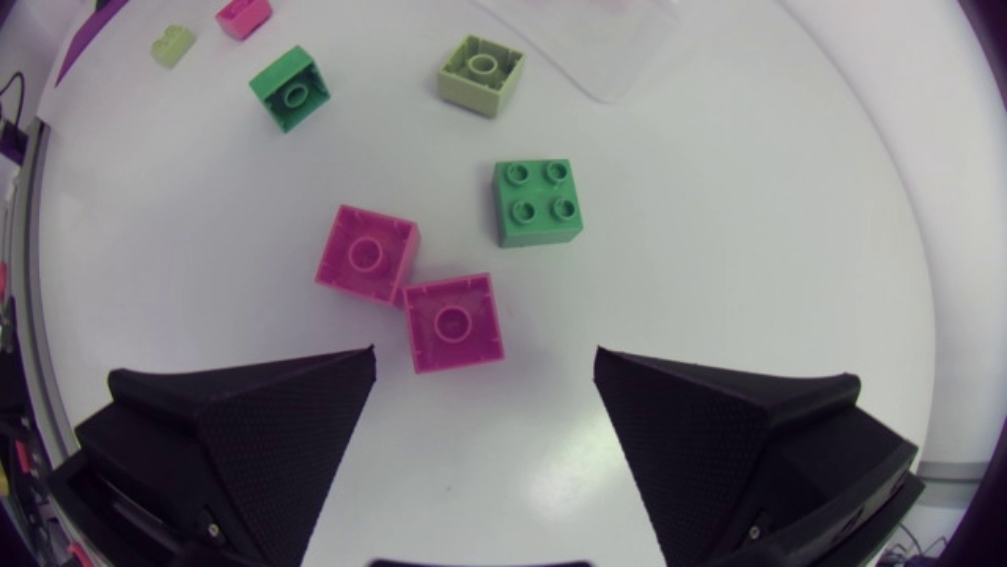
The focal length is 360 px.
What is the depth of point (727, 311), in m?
0.156
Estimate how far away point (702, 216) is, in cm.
16.5
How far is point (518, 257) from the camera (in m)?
0.152
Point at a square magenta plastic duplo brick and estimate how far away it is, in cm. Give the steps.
Position in the image: (449, 304)
Edge pixels: (410, 330), (497, 315)
Span in pixels = sqrt((497 - 410)**2 + (330 - 315)**2) = 88 px
Real span ~ 3.1 cm
Distance = focal length * real span / span in pixels = 360 * 3.1 / 88 = 12.7 cm
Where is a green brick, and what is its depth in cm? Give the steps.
Position in the image: (537, 202)
Edge pixels: (496, 206), (576, 198)
Span in pixels = sqrt((576 - 496)**2 + (206 - 198)**2) = 80 px
Real span ~ 3.1 cm
Distance = focal length * real span / span in pixels = 360 * 3.1 / 80 = 13.9 cm
